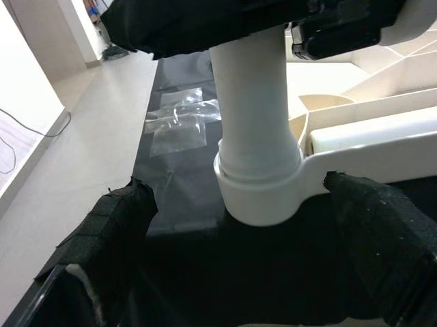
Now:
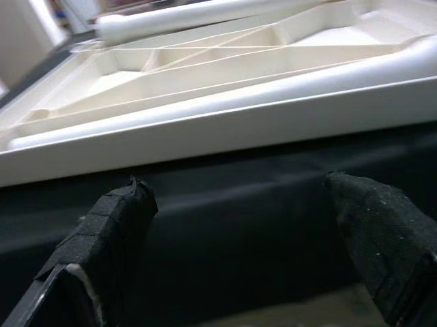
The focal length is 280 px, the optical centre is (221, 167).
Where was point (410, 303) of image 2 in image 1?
on the gripper
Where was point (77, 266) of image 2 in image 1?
on the gripper
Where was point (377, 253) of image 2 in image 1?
on the gripper
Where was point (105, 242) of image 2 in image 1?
on the gripper
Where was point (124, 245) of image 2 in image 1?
on the gripper
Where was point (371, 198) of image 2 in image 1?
on the gripper
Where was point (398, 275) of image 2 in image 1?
on the gripper
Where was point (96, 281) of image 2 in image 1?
on the gripper
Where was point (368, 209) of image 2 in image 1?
on the gripper
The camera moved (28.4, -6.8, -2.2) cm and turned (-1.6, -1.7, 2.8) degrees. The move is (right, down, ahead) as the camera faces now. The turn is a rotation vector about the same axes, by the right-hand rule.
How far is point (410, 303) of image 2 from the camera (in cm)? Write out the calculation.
In image 1: it moves with the camera, so can't triangulate
Depth by eye: about 6.5 cm
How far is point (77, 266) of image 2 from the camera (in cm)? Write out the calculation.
In image 1: it moves with the camera, so can't triangulate
Depth by eye: about 5.8 cm
